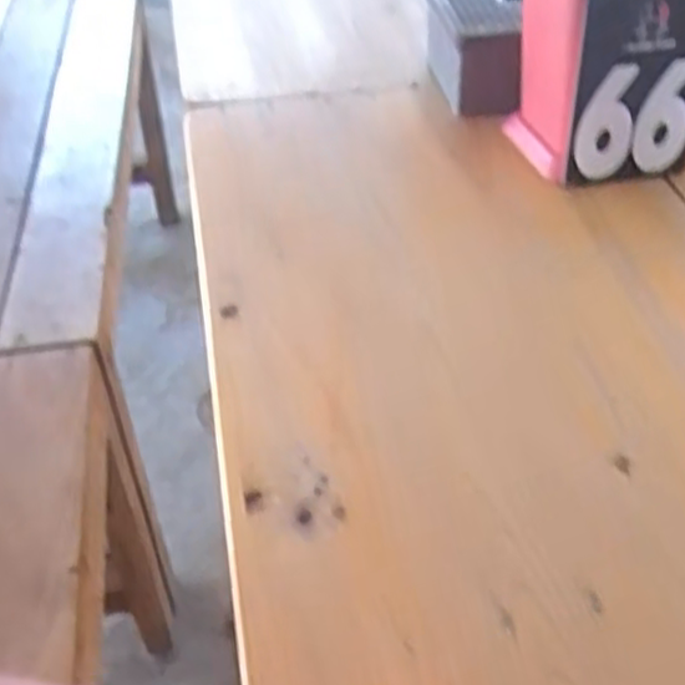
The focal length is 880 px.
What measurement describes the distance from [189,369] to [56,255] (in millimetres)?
585

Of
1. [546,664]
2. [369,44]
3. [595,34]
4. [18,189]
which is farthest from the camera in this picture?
[18,189]

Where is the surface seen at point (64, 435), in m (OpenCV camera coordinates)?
(-0.242, 0.081, 0.782)

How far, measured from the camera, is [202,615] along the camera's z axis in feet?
3.836

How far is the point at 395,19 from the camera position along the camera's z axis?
0.812 meters

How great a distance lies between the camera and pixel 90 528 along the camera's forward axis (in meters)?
0.751

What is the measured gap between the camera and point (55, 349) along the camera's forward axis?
0.867 m

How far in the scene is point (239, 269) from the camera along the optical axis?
559 mm

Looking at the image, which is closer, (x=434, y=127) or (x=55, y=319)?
(x=434, y=127)

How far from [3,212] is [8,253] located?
75mm

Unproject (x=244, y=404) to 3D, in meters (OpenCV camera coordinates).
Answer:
(-0.054, 0.034, 0.490)

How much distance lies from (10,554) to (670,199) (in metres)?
0.584

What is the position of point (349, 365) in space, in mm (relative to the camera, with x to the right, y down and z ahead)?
(4, 13, 501)

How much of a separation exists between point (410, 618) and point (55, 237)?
73.3cm

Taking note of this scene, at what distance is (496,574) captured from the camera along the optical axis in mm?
406

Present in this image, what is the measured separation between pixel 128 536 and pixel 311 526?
67.6 cm

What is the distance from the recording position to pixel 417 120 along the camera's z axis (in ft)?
2.274

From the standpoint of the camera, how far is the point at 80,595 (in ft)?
2.313

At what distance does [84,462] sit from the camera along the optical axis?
0.761m

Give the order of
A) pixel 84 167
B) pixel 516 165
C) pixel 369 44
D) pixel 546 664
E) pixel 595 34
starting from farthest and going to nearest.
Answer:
1. pixel 84 167
2. pixel 369 44
3. pixel 516 165
4. pixel 595 34
5. pixel 546 664

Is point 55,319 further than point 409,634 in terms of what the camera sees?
Yes

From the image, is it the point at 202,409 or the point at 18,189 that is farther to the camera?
the point at 202,409

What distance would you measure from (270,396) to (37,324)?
481mm
